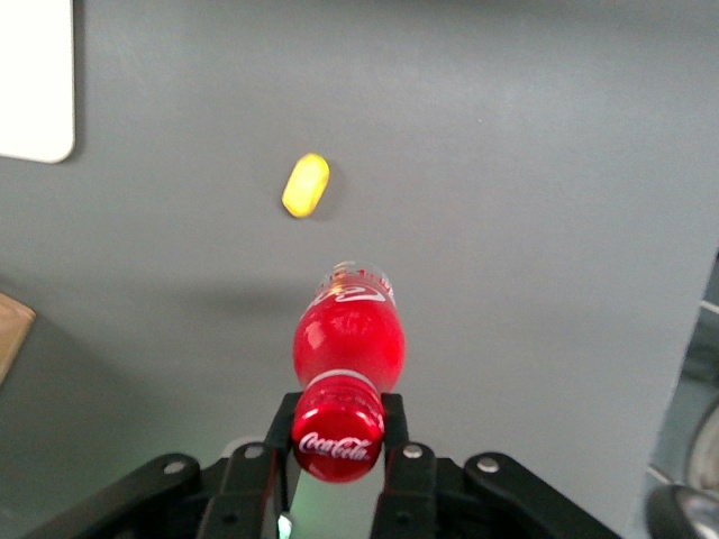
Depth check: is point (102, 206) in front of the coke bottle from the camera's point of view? No.
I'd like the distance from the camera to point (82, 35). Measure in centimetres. 53.5
